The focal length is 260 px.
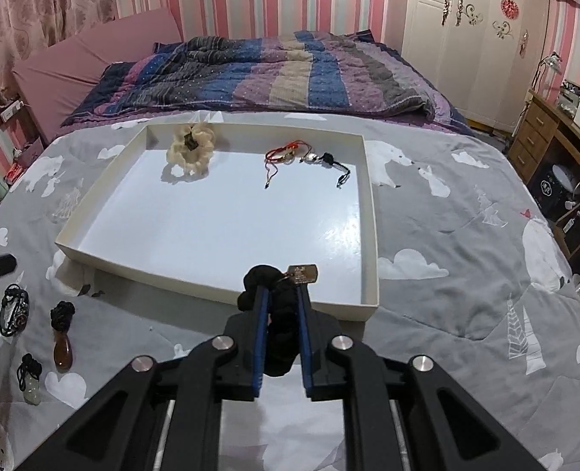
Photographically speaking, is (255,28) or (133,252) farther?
(255,28)

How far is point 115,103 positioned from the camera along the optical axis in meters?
1.08

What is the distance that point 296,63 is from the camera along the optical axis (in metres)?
1.28

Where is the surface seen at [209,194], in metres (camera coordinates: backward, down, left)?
(-0.296, -0.048, 0.093)

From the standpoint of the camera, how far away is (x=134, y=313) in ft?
0.67

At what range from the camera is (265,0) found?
1.82 m

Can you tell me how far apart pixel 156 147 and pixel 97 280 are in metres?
0.23

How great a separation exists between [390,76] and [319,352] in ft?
5.01

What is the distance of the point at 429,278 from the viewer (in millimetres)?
234

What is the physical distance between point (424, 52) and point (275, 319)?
2475mm

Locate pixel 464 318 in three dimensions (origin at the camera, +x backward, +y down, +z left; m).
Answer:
(-0.205, 0.082, -0.168)

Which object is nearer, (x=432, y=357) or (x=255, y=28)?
(x=432, y=357)

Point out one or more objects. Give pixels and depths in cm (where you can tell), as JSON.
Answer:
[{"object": "small black corded charm", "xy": [328, 161], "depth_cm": 32.9}, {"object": "red string bracelet", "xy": [282, 155]}, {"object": "white tray", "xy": [211, 285]}, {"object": "black cord bracelet", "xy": [13, 312]}, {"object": "black ruffled hair tie", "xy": [280, 327]}, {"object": "brown drop pendant", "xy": [62, 347]}]

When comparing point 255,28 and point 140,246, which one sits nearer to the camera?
point 140,246

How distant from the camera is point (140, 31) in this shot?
1497 millimetres

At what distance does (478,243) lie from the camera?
258mm

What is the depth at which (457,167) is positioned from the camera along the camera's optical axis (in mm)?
341

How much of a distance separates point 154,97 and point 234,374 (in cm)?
135.3
